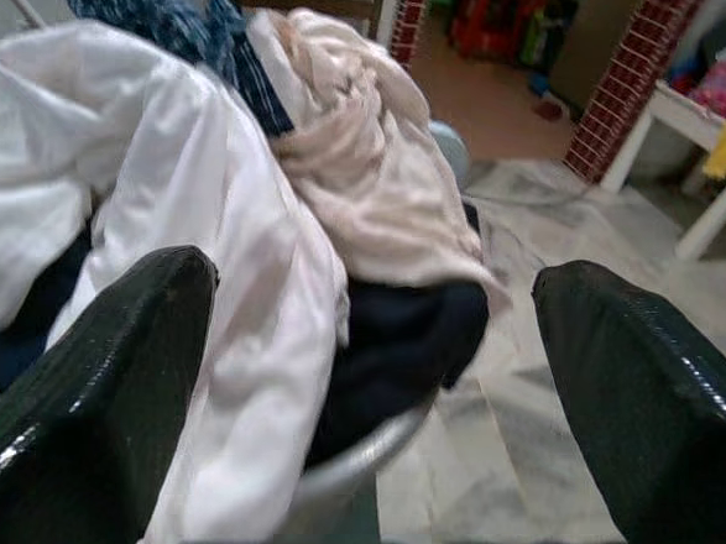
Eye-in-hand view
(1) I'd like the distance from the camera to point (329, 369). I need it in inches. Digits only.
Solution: 11
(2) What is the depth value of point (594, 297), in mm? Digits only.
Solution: 82
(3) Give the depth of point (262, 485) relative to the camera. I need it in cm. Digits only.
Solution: 24
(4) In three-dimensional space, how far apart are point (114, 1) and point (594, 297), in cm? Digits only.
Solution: 41
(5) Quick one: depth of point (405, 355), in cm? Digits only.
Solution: 31
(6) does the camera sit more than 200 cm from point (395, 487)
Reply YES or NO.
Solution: NO
